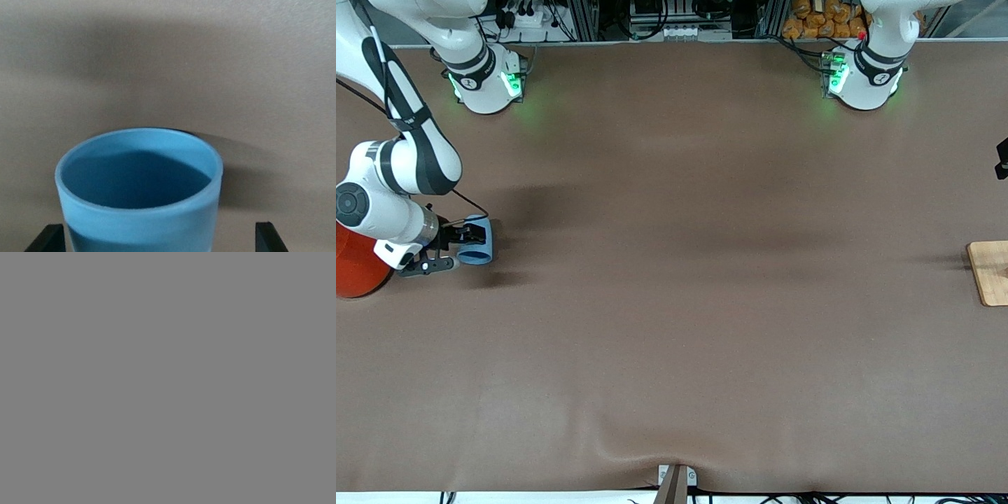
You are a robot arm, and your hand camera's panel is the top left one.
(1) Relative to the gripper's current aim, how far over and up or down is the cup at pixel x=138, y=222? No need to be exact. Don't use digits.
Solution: left one centimetre, up two centimetres
